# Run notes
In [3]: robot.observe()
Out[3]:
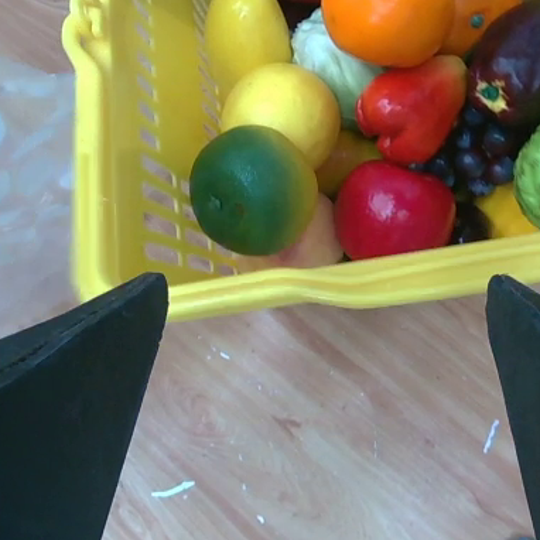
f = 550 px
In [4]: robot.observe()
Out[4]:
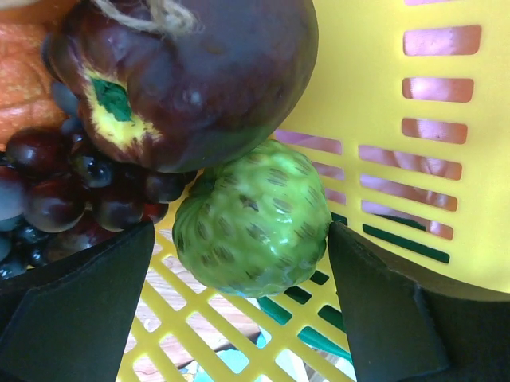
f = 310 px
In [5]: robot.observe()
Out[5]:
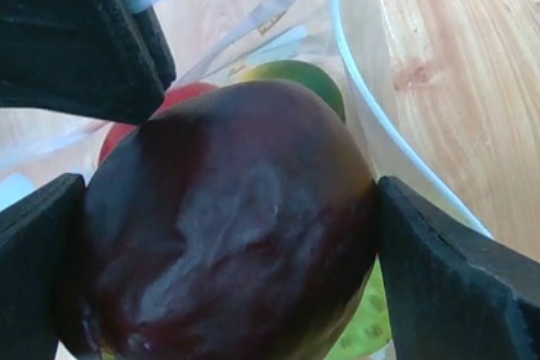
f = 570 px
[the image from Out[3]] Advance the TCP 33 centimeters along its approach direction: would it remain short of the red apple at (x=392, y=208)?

No

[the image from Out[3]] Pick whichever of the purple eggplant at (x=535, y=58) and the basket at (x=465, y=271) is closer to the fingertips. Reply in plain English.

It would be the basket.

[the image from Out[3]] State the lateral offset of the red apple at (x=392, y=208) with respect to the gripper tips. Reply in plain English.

3.4 centimeters right, approximately.

